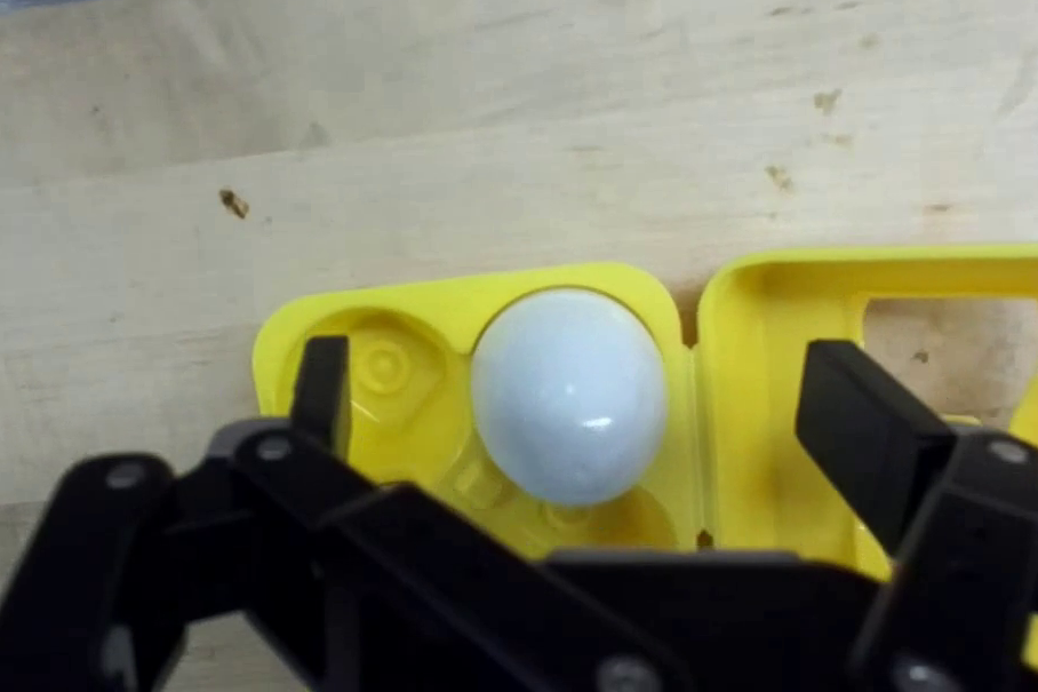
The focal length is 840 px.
Looking at the yellow tray at (733,490) and the white egg at (566,358), the camera sits closer to the white egg.
A grasp on the white egg at (566,358) requires a jaw opening of about 4 cm.
